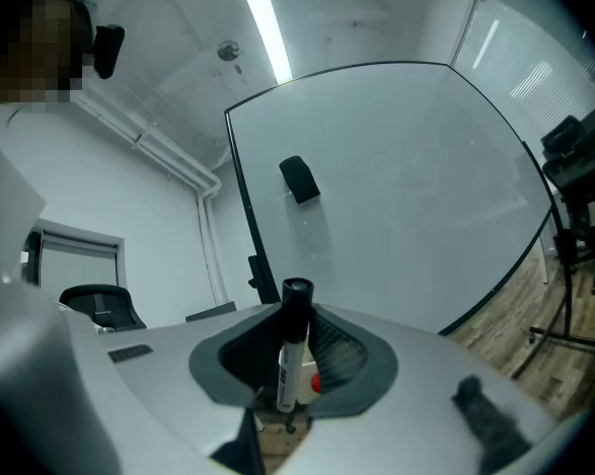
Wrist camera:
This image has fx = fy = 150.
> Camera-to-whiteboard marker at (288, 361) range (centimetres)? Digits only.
10.4
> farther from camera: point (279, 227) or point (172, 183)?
point (172, 183)
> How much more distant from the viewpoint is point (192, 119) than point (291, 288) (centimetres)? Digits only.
159.9
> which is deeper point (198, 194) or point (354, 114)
point (198, 194)
